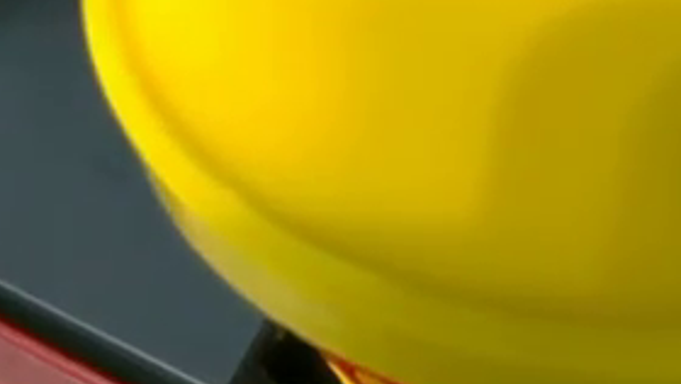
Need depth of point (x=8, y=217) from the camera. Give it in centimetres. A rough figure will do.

31 centimetres from the camera.

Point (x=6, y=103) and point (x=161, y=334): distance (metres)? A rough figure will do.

approx 0.12 metres

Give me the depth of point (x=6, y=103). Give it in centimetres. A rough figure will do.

I'd say 34 centimetres.

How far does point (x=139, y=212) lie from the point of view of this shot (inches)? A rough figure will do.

Approximately 12 inches.

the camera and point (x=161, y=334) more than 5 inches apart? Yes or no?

yes

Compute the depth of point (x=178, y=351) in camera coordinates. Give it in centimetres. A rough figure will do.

Depth: 27 centimetres.

